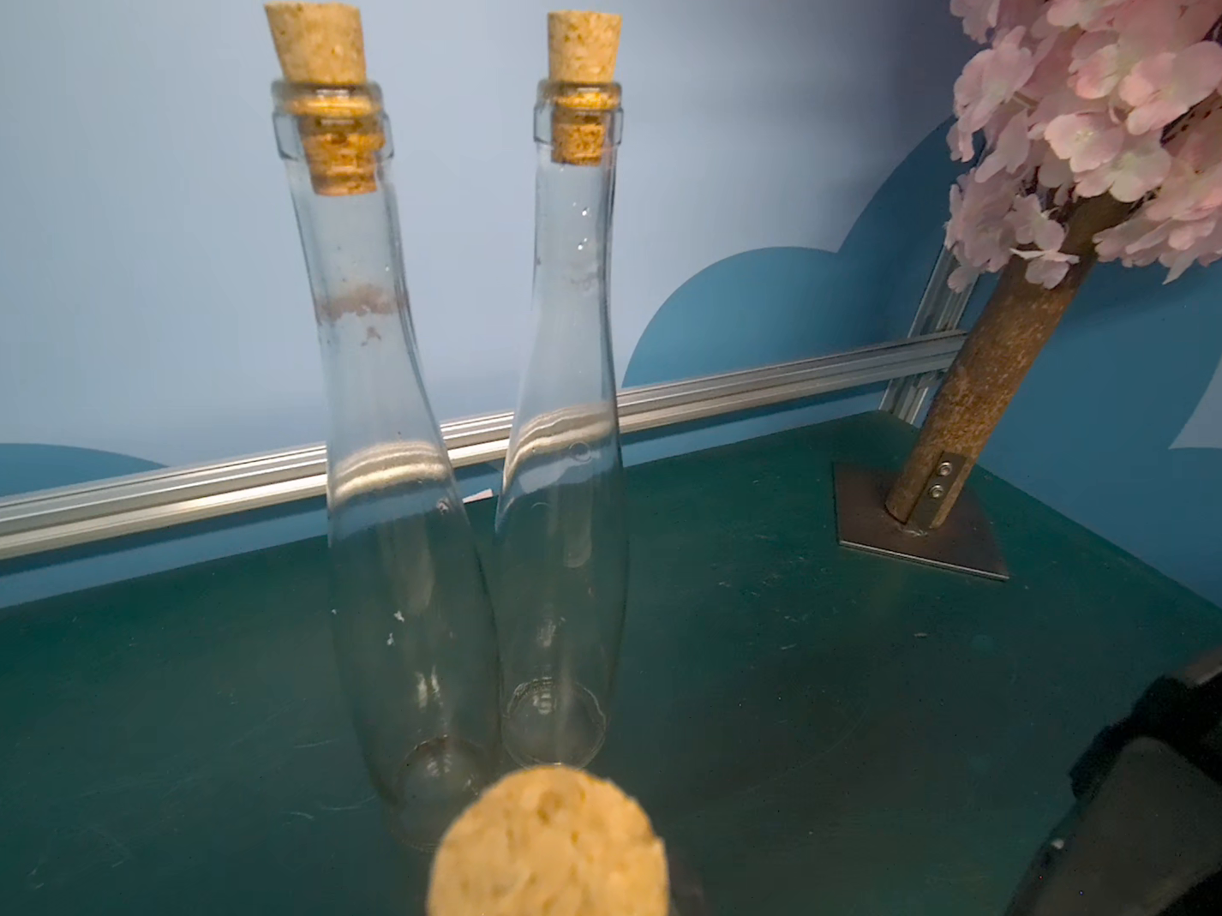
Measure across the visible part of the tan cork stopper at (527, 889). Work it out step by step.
Actual size ≈ 3.0 cm
Opposite edges: (429, 889), (668, 889)
Size in the image = 668 - 429 = 239 px
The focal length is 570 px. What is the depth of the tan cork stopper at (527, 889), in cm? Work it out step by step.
Distance from the camera = focal length * actual size / size in the image = 570 * 3.0 / 239 = 7.2 cm
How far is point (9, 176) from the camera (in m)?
0.329
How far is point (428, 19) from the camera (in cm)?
36.4
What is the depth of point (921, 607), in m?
0.484
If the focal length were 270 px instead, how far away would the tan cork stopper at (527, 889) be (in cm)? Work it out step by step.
Distance from the camera = focal length * actual size / size in the image = 270 * 3.0 / 239 = 3.4 cm
